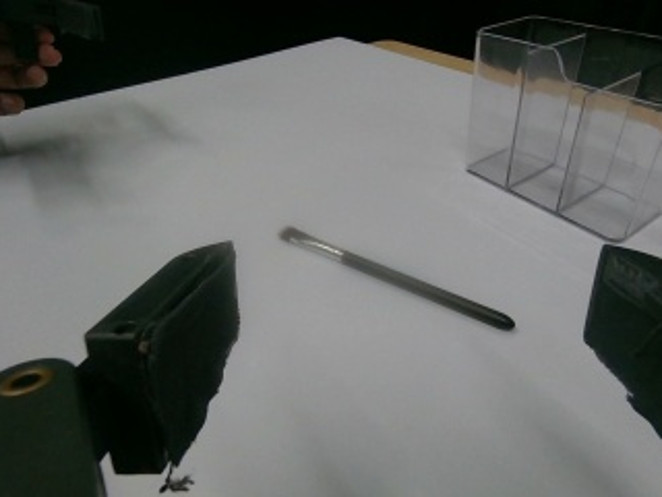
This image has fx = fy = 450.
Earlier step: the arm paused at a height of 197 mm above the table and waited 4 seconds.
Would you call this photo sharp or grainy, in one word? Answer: Grainy
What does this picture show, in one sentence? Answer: It shows a dark-handled brush lying on a white tabletop in front of a gripper, with an empty clear organizer nearby.
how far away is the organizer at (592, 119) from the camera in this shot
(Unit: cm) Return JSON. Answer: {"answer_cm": 23.7}
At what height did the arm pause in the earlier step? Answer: The arm paused at a height of 197 mm above the table.
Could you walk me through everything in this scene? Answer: A slim brush with a dark handle lies on a white surface between two dark gripper jaws. A clear, divided organizer stands at the upper right, and some fingers are visible at the upper left. The background beyond the table is very dark.
